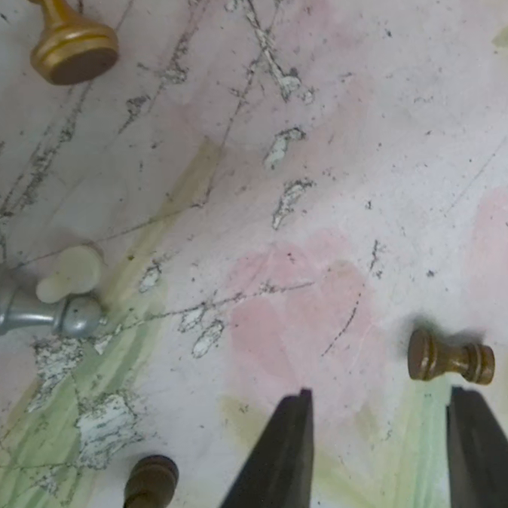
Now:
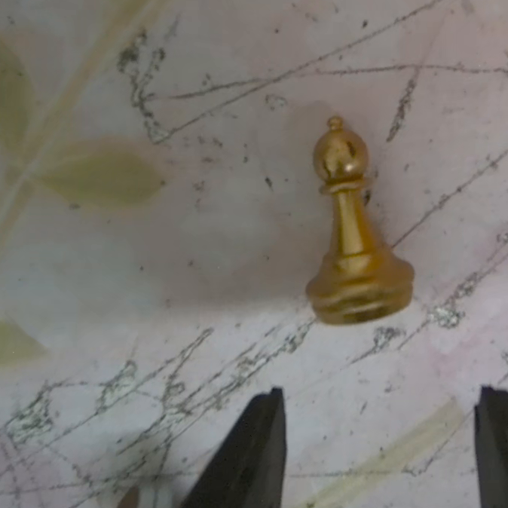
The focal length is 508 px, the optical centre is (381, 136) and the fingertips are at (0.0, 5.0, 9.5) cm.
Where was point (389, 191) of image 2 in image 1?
out of view
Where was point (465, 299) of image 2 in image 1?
[184, 57]
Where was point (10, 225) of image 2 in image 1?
out of view
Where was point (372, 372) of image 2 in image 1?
[137, 136]
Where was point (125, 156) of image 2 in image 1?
out of view
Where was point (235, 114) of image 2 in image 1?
out of view
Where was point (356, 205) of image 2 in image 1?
out of view
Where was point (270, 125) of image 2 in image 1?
out of view
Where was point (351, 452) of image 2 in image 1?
[145, 204]
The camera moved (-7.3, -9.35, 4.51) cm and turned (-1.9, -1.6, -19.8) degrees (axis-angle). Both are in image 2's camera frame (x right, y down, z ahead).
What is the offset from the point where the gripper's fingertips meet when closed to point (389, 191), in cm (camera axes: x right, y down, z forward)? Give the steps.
Match in image 1: out of view, so can't triangulate
Depth ≈ 12.9 cm
Right of the camera = (x - centre x) · depth / focal length = (389 - 381) · 12.9 / 508 = 0.2 cm
Down from the camera = (y - centre y) · depth / focal length = (191 - 136) · 12.9 / 508 = 1.4 cm
From the fingertips = (right, down, depth) - fingertips = (0.2, 1.4, 12.9) - (0.0, 5.0, 9.5) = (0.2, -3.6, 3.4) cm
Would closing now pinch that exact spot? no
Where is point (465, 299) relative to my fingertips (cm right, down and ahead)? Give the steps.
Match in image 1: (184, 57)
Lens distortion: small
With the camera's turn undone = (184, 57) rotated by (1.9, 1.6, 19.8) degrees = (239, -19)
Shift in y = -19 - 299 = -318 px
Pixels from centre = -19 - 136 = -155 px
Depth = (focal length · move down - pixels from centre · move ahead) / shift = (508 · (-9.35) - (-155) · 4.51) / (-318) = (-4749.8 - (-699.05)) / (-318) = -4050.75 / (-318) = 12.7 cm
Right of the camera ≈ 2.1 cm
Down from the camera ≈ 3.8 cm
From the fingertips = (right, down, depth) - fingertips = (2.1, 3.8, 12.7) - (0.0, 5.0, 9.5) = (2.1, -1.2, 3.2) cm
Would closing now pinch that exact spot? no
